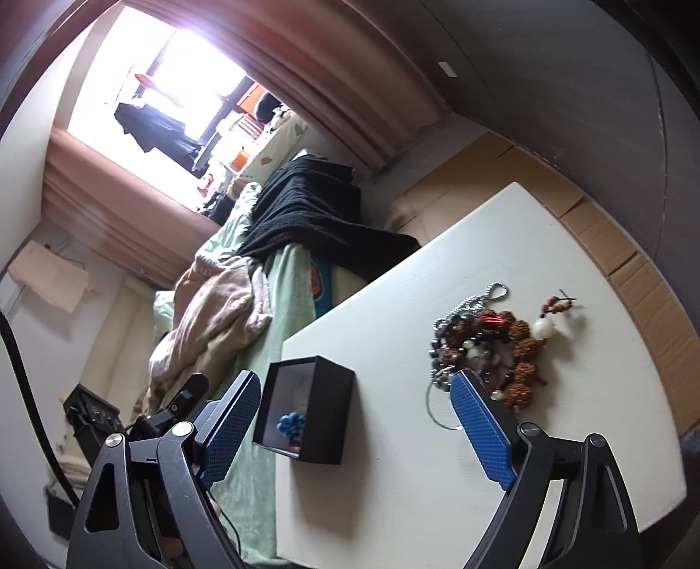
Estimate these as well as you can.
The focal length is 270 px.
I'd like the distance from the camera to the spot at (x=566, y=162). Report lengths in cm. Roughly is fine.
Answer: 55 cm
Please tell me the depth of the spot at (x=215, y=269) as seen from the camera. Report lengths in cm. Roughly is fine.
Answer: 71 cm
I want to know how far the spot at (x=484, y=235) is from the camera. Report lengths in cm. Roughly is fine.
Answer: 26 cm
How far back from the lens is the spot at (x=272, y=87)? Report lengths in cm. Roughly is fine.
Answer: 103 cm
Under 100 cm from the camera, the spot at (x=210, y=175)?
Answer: no
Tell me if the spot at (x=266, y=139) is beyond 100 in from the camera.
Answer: no
